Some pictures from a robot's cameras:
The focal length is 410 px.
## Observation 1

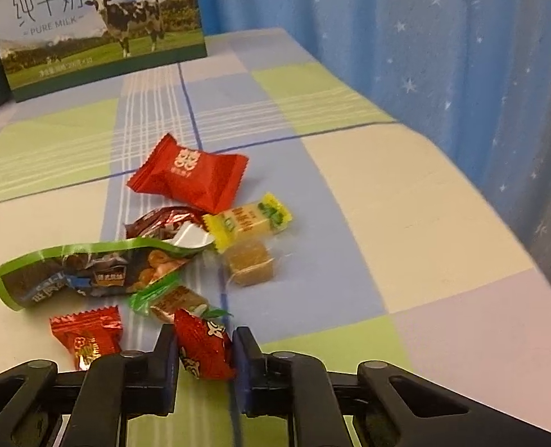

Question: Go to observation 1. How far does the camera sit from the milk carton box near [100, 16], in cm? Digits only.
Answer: 45.3

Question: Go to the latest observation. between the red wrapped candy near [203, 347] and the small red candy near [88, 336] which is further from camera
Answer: small red candy

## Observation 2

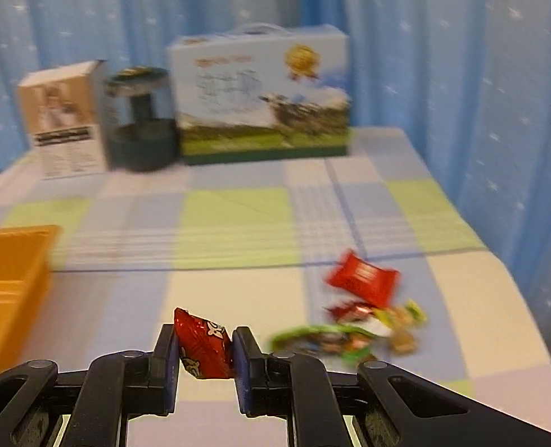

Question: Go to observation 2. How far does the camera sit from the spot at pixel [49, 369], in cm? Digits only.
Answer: 8.0

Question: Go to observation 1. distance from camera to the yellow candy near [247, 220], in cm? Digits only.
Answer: 23.4

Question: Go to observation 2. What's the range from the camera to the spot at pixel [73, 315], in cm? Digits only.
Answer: 41.3

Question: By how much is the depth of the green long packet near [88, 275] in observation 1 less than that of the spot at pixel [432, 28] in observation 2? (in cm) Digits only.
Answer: 52.5

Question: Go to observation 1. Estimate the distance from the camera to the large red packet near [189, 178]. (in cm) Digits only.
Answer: 25.7

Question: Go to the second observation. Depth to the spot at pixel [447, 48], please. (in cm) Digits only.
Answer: 72.7

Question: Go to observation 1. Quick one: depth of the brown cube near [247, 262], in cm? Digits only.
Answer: 21.0

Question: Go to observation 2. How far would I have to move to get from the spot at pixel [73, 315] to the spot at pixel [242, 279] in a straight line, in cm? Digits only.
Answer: 19.1

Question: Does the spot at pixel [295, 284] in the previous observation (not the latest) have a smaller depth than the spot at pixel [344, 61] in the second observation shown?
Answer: yes

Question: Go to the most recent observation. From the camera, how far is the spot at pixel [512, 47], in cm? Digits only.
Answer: 68.3

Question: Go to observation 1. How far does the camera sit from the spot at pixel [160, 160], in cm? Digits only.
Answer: 26.5

